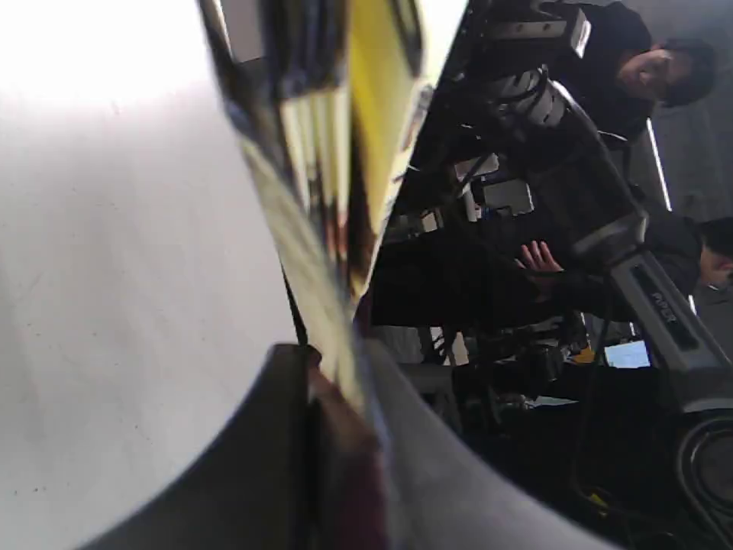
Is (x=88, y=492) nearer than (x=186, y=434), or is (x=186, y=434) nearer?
(x=88, y=492)

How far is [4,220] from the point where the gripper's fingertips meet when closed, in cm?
22.4

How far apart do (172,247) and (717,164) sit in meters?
4.871

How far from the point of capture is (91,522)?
314 millimetres

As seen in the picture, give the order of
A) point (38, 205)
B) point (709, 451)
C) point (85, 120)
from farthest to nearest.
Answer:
point (709, 451)
point (85, 120)
point (38, 205)

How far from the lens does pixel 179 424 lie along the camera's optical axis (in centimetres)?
41.5

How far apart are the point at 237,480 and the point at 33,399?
0.807ft

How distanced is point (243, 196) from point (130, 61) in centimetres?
19.8

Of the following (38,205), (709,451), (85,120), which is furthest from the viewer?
(709,451)

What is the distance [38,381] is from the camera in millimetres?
290

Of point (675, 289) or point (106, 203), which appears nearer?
point (106, 203)

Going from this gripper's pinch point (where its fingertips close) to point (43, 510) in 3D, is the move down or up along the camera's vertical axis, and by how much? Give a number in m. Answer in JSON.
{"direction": "down", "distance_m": 0.075}

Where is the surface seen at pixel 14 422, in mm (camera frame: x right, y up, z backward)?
(-141, -59, -272)

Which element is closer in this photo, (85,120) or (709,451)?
(85,120)

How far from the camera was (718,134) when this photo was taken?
4577 millimetres

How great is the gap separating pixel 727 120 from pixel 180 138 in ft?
15.507

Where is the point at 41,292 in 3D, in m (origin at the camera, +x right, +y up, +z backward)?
(-0.146, -0.008, -0.302)

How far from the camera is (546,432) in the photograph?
1.877m

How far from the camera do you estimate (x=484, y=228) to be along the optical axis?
2.021 meters

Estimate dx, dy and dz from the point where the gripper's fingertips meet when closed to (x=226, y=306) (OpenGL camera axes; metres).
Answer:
(-0.101, -0.002, -0.405)

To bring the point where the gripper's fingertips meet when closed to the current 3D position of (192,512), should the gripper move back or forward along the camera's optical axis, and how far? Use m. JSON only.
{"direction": "back", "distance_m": 0.055}

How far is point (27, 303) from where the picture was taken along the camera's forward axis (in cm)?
29.1

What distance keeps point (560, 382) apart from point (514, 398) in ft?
0.658

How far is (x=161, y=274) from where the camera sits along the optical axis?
0.427 m

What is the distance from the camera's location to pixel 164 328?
41.8 centimetres

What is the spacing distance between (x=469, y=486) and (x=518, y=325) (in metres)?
2.082

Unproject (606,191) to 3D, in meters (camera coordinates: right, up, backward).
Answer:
(0.166, 0.059, -0.491)
